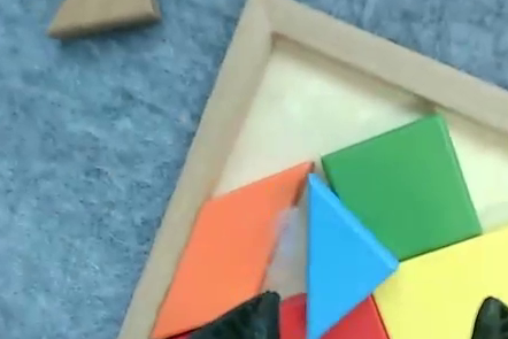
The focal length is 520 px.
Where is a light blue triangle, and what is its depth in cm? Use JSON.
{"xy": [339, 260], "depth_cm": 13.9}
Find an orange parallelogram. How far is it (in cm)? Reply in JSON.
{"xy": [231, 251], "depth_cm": 15.3}
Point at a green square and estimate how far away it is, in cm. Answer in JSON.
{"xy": [402, 189], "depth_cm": 14.3}
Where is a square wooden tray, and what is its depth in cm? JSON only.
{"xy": [201, 154], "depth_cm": 15.2}
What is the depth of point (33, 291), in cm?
17.6
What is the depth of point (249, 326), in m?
0.110
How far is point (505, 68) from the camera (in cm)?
14.5
